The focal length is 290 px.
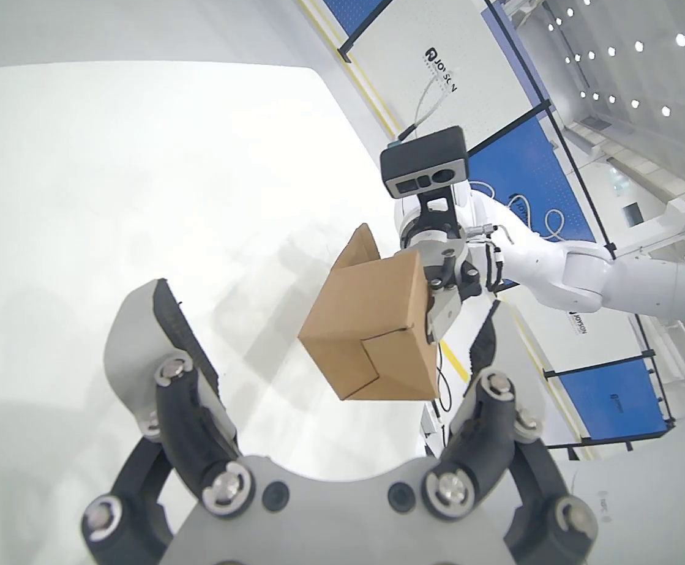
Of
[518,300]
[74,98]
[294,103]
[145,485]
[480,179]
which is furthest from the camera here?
[518,300]

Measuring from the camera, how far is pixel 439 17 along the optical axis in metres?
2.286

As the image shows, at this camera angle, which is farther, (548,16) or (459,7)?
(548,16)

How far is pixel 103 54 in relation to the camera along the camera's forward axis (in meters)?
0.950

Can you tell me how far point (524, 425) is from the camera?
0.249 feet

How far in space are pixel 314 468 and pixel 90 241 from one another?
280 mm

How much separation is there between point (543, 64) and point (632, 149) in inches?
78.15

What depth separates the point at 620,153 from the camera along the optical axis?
14.792ft

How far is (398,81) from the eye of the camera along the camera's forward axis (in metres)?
2.669

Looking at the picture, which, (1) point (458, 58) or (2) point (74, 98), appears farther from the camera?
(1) point (458, 58)

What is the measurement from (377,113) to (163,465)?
10.543 feet

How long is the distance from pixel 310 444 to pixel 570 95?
6.638 m

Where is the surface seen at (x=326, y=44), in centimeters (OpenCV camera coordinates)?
(-13.9, -208.7, 253.9)

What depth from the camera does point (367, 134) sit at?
2.408m

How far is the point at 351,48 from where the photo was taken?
2.681m

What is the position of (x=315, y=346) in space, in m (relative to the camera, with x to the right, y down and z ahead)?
(-0.019, 0.044, 0.200)

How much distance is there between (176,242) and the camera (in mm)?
263

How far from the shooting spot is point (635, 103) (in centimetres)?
415.8

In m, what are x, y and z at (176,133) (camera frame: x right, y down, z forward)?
(-0.175, -0.157, 0.304)

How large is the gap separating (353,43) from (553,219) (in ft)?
8.052

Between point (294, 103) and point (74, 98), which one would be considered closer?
point (74, 98)

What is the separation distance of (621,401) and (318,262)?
4.426 meters

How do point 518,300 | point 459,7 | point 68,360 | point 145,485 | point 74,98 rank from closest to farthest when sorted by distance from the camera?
point 145,485 < point 68,360 < point 74,98 < point 459,7 < point 518,300
